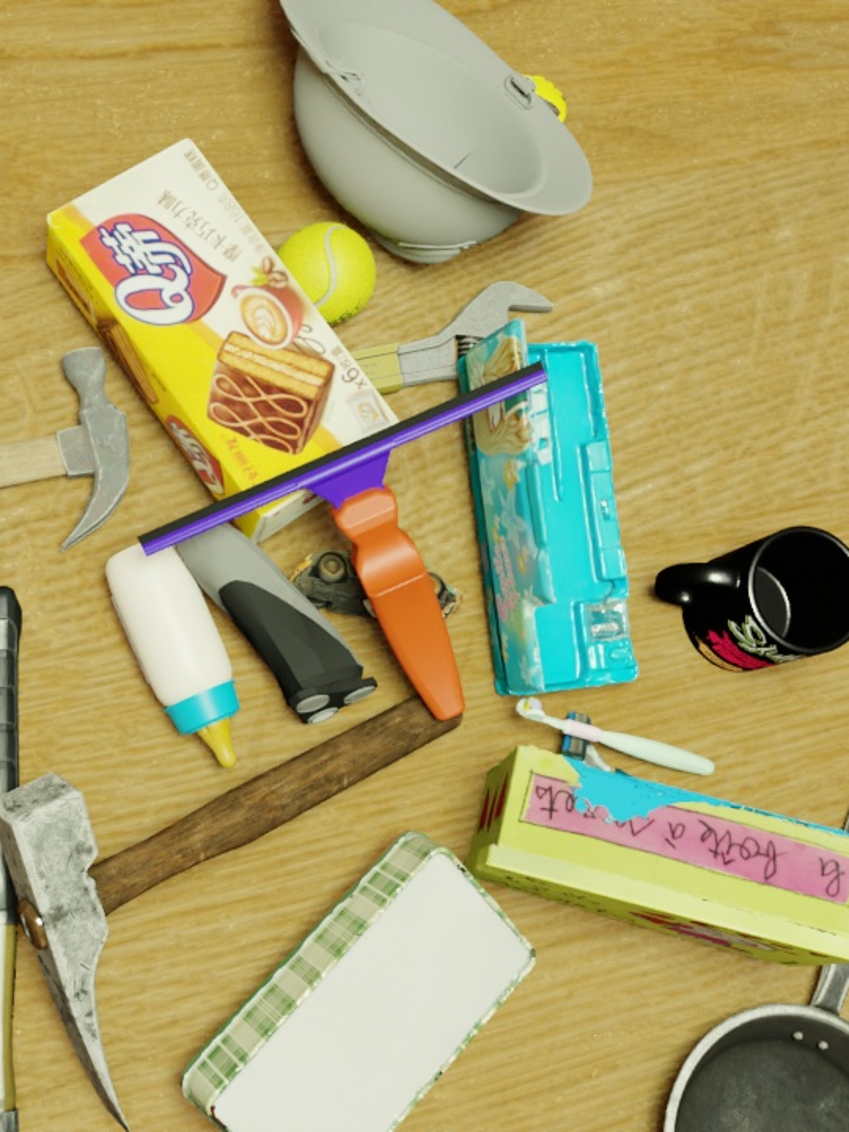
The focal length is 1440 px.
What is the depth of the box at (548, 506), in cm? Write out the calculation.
Opposite edges: (520, 319), (567, 689)
Real size ≈ 23.4 cm
Apparent size = √((567 - 520)² + (689 - 319)²) = 373 px
Depth = focal length · real size / apparent size = 1440 · 23.4 / 373 = 90.3 cm
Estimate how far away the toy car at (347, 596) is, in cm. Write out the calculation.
Opposite edges: (297, 571), (456, 610)
Real size ≈ 10.4 cm
Apparent size = √((456 - 297)² + (610 - 571)²) = 164 px
Depth = focal length · real size / apparent size = 1440 · 10.4 / 164 = 91.3 cm
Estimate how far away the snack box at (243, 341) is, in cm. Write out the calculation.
Opposite edges: (106, 180), (307, 463)
Real size ≈ 21.5 cm
Apparent size = √((307 - 106)² + (463 - 180)²) = 347 px
Depth = focal length · real size / apparent size = 1440 · 21.5 / 347 = 89.2 cm
